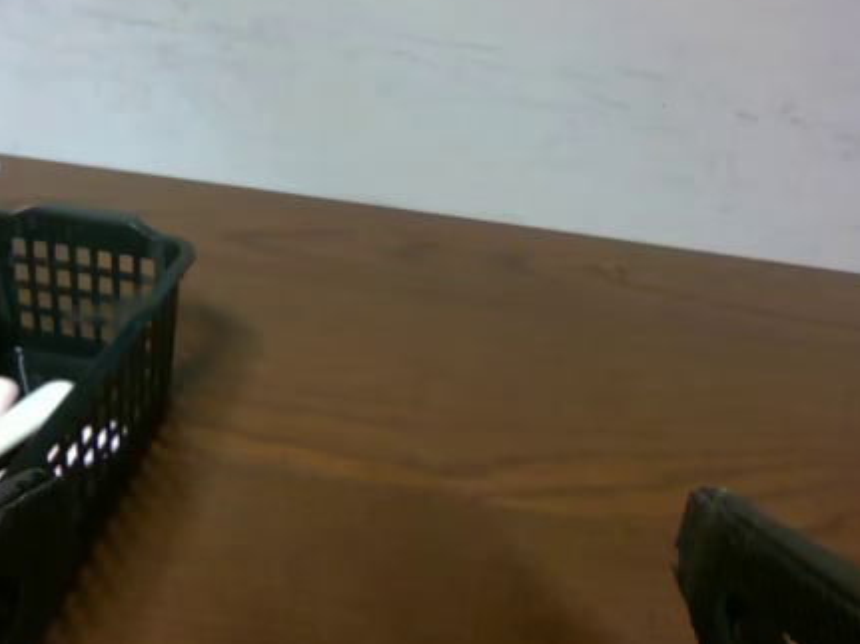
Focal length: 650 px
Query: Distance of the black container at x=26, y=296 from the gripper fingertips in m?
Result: 0.339 metres.
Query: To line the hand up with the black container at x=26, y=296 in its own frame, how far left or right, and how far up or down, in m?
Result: Left: 0.198 metres, then down: 0.083 metres.
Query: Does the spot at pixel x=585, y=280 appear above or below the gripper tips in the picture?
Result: Above.
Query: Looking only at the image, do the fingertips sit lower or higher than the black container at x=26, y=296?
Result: Lower.
